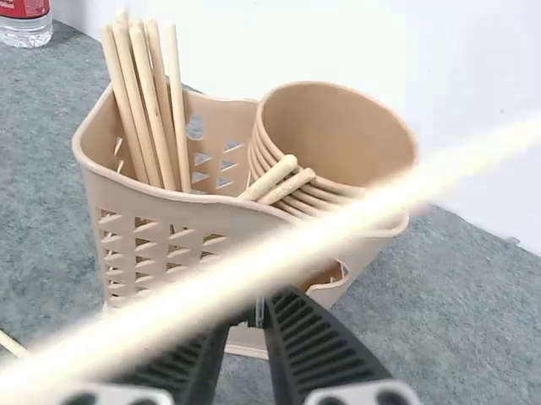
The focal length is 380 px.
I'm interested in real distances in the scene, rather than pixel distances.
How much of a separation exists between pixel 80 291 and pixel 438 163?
1.206ft

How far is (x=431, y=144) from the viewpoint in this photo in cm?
41.6

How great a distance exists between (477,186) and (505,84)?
111 millimetres

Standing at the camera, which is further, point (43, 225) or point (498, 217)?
point (498, 217)

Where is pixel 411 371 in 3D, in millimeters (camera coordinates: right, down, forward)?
(100, 125, 284)

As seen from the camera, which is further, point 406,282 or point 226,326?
point 406,282

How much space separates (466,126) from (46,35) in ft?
1.54

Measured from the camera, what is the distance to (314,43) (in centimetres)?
40.7

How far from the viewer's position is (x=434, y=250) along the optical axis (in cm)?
37.1

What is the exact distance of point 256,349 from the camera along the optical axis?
26.5 cm

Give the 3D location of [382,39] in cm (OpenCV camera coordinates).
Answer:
(10.3, -16.1, 37.5)

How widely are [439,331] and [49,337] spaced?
0.938 feet

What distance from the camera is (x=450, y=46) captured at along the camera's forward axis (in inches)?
13.96

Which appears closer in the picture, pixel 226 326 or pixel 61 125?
pixel 226 326

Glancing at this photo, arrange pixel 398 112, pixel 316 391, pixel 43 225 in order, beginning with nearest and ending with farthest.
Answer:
pixel 316 391 → pixel 43 225 → pixel 398 112

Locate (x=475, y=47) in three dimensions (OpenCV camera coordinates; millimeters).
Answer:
(180, -141, 347)

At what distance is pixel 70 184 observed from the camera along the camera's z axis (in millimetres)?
315

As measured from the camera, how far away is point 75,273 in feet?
0.89

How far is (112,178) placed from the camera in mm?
151

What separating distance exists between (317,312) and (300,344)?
0.53 inches

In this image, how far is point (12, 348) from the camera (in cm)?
23.2

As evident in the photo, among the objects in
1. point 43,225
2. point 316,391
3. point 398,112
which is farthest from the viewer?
point 398,112

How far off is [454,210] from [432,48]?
0.17m
